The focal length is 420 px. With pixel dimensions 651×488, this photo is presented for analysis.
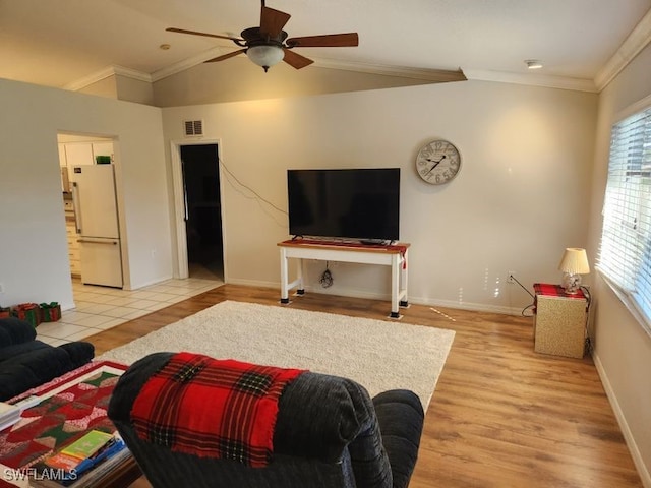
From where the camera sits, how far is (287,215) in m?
5.47

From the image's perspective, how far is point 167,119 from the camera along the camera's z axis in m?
5.96

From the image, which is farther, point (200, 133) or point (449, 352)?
point (200, 133)

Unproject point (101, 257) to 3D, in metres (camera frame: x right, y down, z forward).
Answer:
(-3.11, 0.19, 5.78)

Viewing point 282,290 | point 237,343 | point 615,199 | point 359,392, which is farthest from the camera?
point 282,290

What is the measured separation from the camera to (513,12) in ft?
8.53

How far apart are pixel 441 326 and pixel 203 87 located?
4568mm

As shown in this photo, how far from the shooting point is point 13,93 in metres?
4.16

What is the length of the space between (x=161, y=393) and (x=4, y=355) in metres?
2.08

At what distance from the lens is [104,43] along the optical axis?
16.0 ft

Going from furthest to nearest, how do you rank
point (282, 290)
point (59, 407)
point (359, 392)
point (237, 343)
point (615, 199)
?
1. point (282, 290)
2. point (237, 343)
3. point (615, 199)
4. point (59, 407)
5. point (359, 392)

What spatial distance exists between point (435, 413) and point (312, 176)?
303cm

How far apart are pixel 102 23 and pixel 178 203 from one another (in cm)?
244

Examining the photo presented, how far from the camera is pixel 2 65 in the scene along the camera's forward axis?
5.12 m

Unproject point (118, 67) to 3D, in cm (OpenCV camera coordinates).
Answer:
(-281, -240, 567)

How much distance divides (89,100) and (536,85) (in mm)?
4938

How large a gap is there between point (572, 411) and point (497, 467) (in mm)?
874

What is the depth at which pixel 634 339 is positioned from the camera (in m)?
2.42

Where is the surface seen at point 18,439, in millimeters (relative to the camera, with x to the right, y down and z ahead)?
(-1234, 788, 1679)

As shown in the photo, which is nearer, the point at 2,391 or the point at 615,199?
the point at 2,391

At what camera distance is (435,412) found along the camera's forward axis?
8.82 feet

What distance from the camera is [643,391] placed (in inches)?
86.5

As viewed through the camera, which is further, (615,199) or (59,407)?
(615,199)
